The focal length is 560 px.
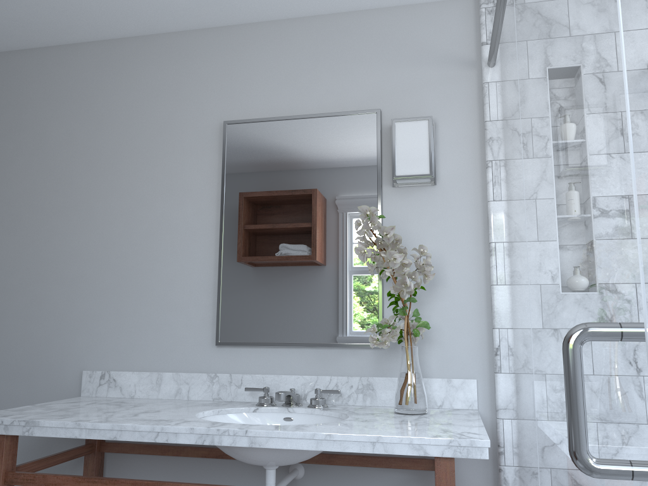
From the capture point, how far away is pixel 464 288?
217cm

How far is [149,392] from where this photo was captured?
7.74 feet

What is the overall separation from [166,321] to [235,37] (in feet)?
4.32

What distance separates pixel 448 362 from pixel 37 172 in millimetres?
2074

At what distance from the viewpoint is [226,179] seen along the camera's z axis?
7.98ft

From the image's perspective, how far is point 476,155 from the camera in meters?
2.25

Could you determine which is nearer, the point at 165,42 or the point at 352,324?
the point at 352,324

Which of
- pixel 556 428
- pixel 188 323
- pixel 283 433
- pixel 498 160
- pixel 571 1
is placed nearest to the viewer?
pixel 283 433

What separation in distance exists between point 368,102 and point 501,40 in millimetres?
1541

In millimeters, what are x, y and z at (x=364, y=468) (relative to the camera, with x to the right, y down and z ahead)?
(154, 863, 2146)

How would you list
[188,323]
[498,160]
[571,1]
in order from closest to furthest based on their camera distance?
[188,323]
[571,1]
[498,160]

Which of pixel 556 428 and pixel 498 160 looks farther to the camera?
pixel 498 160

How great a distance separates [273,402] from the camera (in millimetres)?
2241

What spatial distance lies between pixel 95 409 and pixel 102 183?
107 centimetres

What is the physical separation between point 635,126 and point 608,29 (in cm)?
59

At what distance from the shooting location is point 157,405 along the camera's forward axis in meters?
2.13

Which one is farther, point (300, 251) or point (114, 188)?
point (114, 188)

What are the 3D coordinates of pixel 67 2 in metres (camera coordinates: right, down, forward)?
(-1.10, -1.03, 2.41)

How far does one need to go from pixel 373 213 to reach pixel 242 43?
1175 millimetres

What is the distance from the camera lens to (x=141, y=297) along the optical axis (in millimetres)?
2458

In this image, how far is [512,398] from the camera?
2.77 m

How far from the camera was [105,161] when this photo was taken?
8.55 ft

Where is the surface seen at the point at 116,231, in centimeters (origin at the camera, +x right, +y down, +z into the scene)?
(-94, -5, 254)
